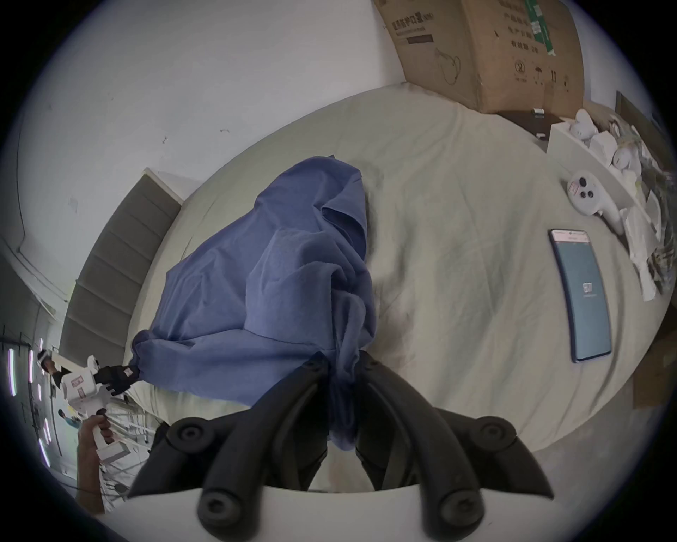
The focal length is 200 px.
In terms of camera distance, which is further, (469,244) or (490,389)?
(469,244)

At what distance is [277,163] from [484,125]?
1.772 ft

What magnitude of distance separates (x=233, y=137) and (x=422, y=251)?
1.11m

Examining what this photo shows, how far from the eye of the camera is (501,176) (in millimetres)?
211

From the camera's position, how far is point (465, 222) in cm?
20.5

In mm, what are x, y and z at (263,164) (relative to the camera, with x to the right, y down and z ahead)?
(-244, -346, 561)

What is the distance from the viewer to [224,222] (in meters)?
0.45

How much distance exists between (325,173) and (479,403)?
1.099 ft

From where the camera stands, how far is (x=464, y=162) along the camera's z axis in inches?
9.79

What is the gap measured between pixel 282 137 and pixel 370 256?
0.73 metres

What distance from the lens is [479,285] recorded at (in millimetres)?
168

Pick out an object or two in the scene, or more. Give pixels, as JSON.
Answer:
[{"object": "phone", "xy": [583, 296]}]

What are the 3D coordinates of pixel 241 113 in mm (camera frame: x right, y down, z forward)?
(-475, -774, 705)

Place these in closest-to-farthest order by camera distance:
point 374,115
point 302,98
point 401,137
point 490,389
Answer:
point 490,389 < point 401,137 < point 374,115 < point 302,98

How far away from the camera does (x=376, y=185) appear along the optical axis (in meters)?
0.29

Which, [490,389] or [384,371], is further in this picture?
[490,389]

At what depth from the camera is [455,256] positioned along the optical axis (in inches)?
7.57

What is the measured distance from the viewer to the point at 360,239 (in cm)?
22.2
